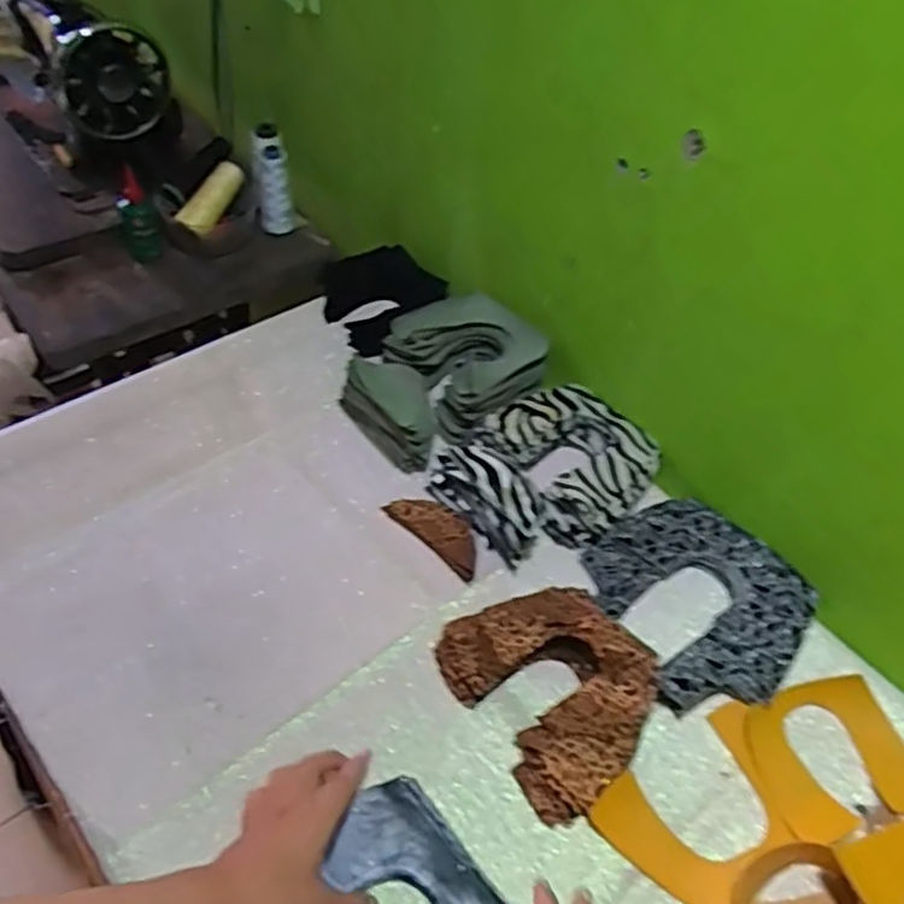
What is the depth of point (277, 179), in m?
1.021
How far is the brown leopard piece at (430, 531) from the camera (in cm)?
76.6
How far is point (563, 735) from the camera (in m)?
0.631
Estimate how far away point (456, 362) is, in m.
0.851
